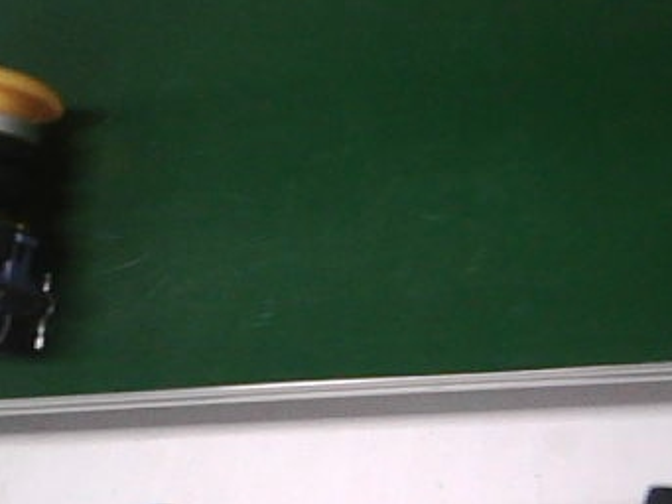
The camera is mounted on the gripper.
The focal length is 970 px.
please estimate depth for pixel (613, 453)
[inches] Leave out the unit.
Answer: 11.6
please estimate depth for pixel (477, 54)
[inches] Leave out the unit.
Answer: 10.8
please estimate depth for pixel (10, 345)
[inches] Leave out the unit.
Answer: 10.9
please estimate depth for pixel (548, 73)
[inches] Leave out the unit.
Answer: 10.4
please estimate depth for pixel (40, 6)
[inches] Leave out the unit.
Answer: 12.7
please estimate depth for pixel (87, 211)
[inches] Leave out the unit.
Answer: 11.6
Quick one: depth of pixel (487, 308), in inches? Leave out the unit.
Answer: 9.9
Tell me the distance between pixel (477, 54) and pixel (40, 6). [inches] Leave out the unit.
Answer: 5.7
